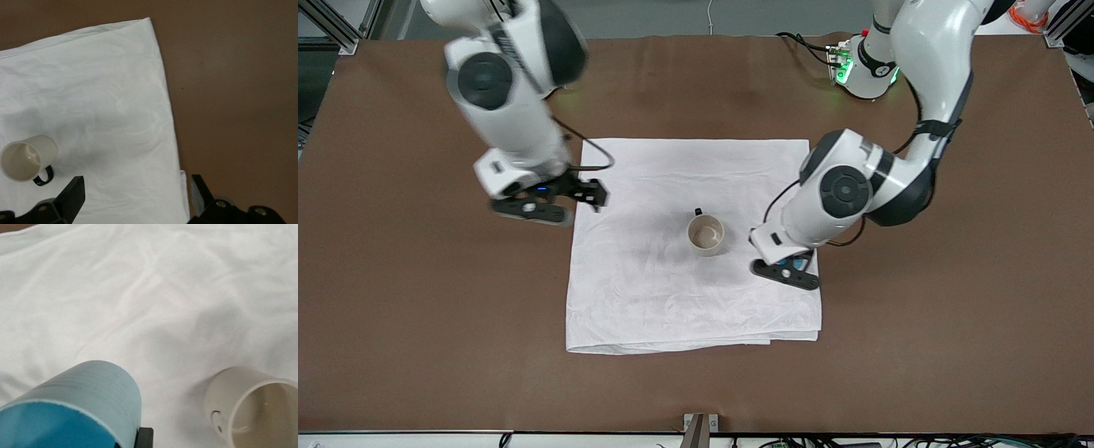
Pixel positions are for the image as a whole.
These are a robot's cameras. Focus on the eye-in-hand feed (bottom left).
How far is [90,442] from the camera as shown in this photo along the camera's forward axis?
200 millimetres

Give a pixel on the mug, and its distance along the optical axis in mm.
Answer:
(265, 416), 361 mm

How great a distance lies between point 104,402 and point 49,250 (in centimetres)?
23.8

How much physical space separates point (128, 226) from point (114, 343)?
0.128 m

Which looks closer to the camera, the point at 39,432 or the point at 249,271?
the point at 39,432

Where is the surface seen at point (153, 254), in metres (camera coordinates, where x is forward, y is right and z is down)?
(0.336, 0.005, -0.089)

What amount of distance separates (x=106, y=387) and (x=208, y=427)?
249mm

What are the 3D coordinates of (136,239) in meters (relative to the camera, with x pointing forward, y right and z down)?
(0.332, -0.013, -0.105)

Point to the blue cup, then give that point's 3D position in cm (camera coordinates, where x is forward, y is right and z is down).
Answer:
(59, 427), at (19.9, -6.0, 6.1)

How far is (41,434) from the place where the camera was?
186mm

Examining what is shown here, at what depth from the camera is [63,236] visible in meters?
0.325

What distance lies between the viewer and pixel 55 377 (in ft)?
0.532

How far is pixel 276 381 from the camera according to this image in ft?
0.927

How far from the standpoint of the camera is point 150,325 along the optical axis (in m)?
0.345

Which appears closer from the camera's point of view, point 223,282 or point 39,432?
point 39,432

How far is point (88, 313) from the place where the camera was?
33.6cm

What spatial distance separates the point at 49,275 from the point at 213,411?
231 mm

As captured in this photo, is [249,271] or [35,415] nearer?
[35,415]

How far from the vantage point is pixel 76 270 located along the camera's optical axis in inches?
12.96
